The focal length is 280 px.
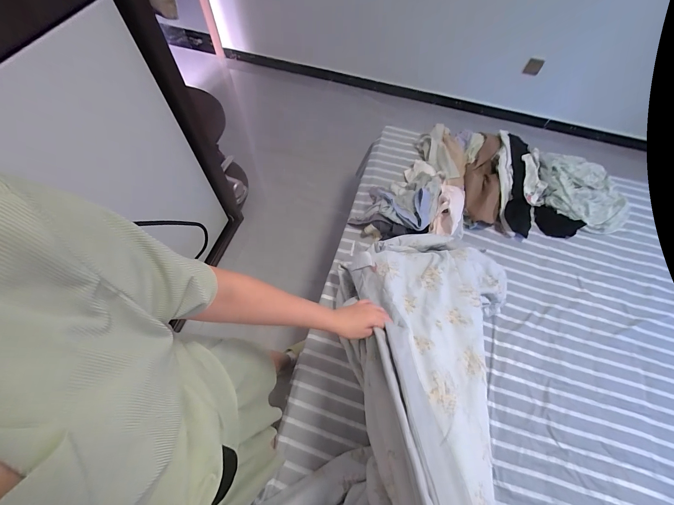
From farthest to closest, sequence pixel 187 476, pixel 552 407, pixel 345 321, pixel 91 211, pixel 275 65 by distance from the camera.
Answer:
pixel 275 65
pixel 552 407
pixel 345 321
pixel 187 476
pixel 91 211

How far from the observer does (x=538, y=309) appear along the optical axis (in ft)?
2.967

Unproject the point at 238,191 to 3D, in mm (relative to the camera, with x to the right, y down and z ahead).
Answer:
(-514, -320, 1482)

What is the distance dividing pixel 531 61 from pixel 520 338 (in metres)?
1.749

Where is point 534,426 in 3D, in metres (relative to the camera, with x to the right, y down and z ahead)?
(0.537, 0.474, 0.769)

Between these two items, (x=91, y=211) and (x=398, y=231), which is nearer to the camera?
(x=91, y=211)

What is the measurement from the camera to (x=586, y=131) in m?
1.947

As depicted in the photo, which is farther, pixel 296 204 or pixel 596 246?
pixel 296 204

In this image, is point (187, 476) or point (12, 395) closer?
point (12, 395)

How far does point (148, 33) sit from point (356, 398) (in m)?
1.165

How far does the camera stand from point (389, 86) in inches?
79.05

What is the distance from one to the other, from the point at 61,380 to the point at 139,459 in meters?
0.092

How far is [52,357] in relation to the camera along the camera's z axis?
171 mm

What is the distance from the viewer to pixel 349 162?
1.866m

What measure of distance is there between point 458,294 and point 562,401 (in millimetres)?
466

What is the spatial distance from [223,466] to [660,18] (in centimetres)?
264.3

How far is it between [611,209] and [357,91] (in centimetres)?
177.1

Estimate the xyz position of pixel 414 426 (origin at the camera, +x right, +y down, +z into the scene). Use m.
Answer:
(0.105, 0.233, 0.380)

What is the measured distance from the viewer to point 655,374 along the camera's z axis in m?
0.829

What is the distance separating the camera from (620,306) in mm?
915

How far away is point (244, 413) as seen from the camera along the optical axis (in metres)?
0.455

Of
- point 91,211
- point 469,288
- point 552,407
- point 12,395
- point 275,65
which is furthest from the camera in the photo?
point 275,65

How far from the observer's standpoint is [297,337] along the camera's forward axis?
4.519 feet
